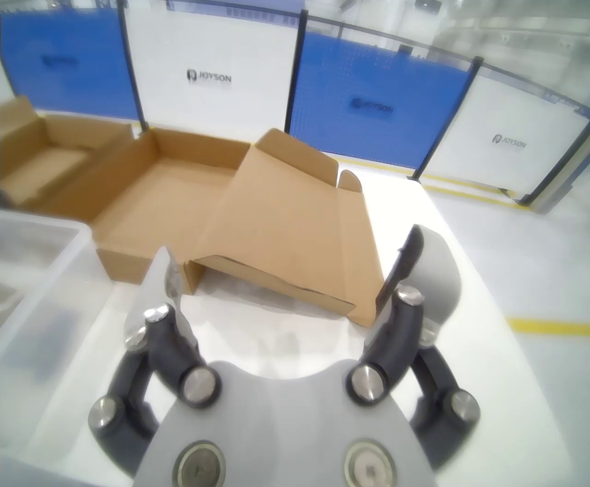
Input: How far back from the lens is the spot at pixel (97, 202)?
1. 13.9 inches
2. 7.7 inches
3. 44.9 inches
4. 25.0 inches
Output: 1.
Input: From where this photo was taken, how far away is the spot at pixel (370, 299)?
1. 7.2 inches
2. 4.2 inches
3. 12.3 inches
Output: 3.
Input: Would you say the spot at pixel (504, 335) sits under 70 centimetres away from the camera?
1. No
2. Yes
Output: 2.
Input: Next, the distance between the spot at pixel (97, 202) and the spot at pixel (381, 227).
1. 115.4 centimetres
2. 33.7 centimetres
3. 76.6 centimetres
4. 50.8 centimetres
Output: 4.
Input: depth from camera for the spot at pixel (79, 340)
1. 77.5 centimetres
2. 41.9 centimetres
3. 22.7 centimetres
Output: 3.
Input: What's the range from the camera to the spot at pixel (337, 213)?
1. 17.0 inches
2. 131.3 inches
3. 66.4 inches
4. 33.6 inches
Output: 1.
